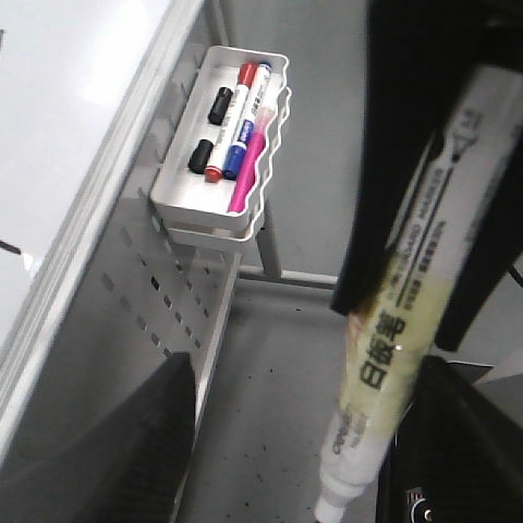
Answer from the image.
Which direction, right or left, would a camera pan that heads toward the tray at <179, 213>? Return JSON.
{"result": "left"}
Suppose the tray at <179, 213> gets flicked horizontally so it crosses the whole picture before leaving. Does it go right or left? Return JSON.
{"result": "right"}
